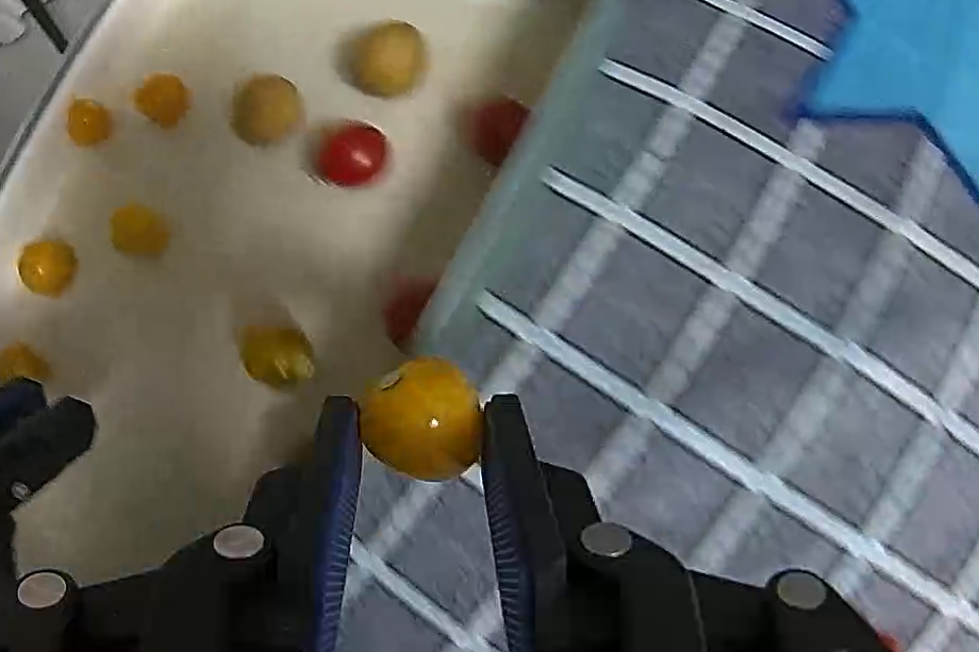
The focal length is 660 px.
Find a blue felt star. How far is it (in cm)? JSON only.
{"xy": [922, 59], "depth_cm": 16.3}
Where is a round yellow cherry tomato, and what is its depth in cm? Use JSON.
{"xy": [421, 419], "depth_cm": 11.1}
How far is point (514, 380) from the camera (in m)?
0.186
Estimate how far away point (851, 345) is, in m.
0.154
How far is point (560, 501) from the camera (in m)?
0.085
